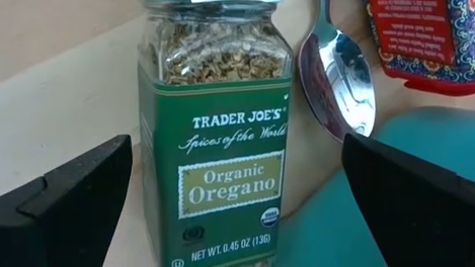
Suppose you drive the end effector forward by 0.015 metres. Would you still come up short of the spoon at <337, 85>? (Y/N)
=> Y
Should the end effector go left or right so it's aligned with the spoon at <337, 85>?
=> Right
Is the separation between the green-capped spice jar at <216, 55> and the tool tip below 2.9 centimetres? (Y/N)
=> N
